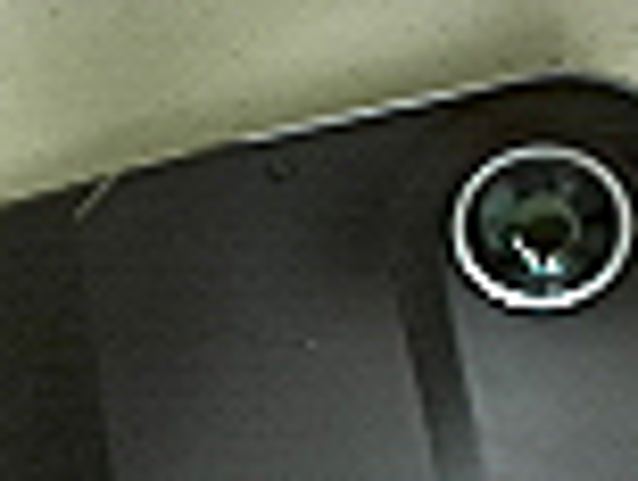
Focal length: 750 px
Does the spot at <120, 29> lie beyond 0.4 metres of the camera? Reply YES or NO. YES
Does the spot at <285, 335> lie beyond 0.1 metres of the camera? Reply YES or NO. YES
Does the spot at <633, 476> lie beyond 0.6 metres of the camera? Reply YES or NO. NO
Does the spot at <426, 111> lie beyond 0.1 metres of the camera? Reply YES or NO. YES
Does the spot at <153, 286> lie beyond 0.2 metres of the camera? Reply YES or NO. YES
Does the spot at <236, 87> lie beyond 1 metre of the camera? Reply YES or NO. NO
How far is the spot at <153, 286> from the spot at <310, 261> in metres? I get 0.064 metres.
